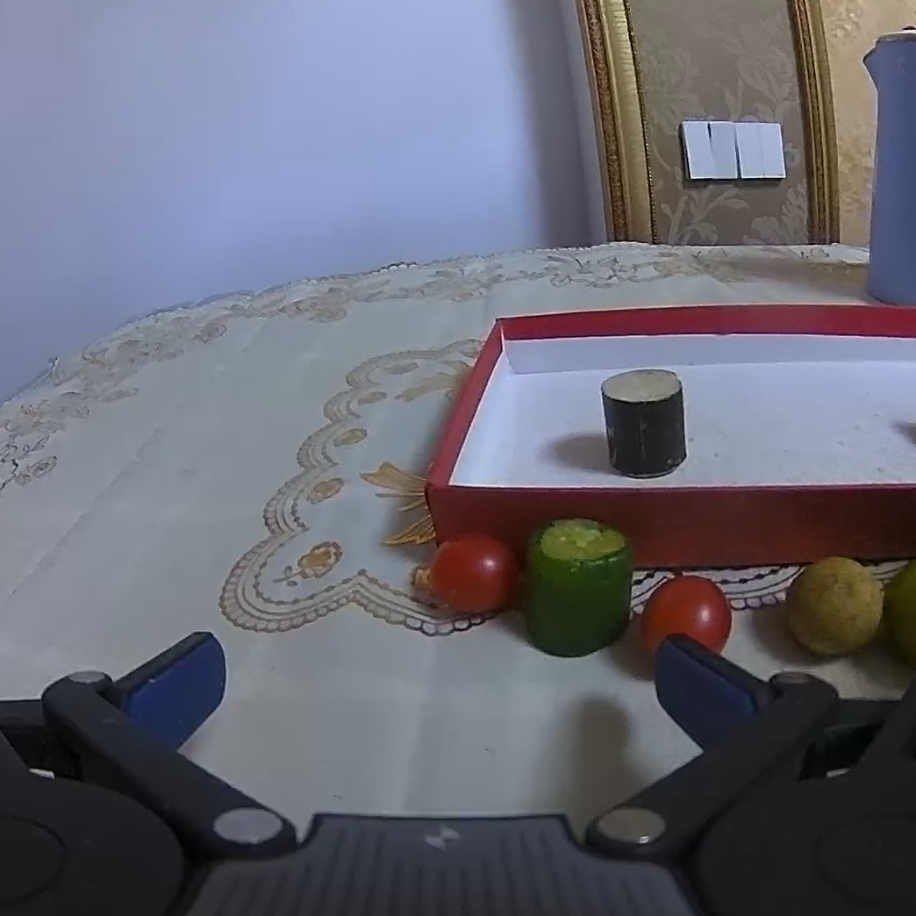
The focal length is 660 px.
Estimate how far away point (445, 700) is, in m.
0.177
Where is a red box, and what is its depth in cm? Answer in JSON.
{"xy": [817, 449], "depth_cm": 25.6}
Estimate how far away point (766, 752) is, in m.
0.071
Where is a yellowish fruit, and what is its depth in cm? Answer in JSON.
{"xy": [836, 599], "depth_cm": 15.5}
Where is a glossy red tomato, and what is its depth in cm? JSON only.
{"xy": [690, 604], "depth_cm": 16.6}
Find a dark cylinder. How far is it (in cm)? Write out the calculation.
Location: (641, 401)
Edges: (605, 428), (684, 419)
Span in pixels = sqrt((684 - 605)^2 + (428 - 419)^2) = 80 px
Actual span: about 3.2 cm
Distance from the camera = focal length * actual span / span in pixels = 660 * 3.2 / 80 = 26.4 cm
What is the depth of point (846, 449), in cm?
25.2
